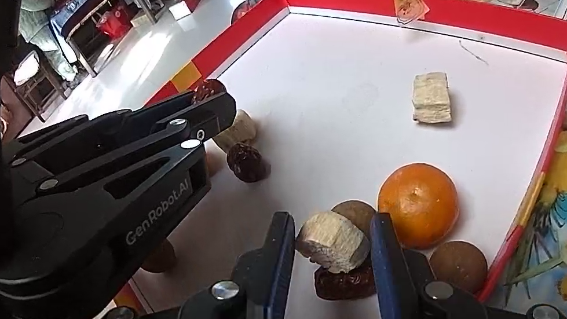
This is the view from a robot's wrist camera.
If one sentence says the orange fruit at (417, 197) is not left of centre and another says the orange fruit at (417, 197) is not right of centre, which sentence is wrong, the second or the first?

the second

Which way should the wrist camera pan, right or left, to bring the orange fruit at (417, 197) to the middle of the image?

right

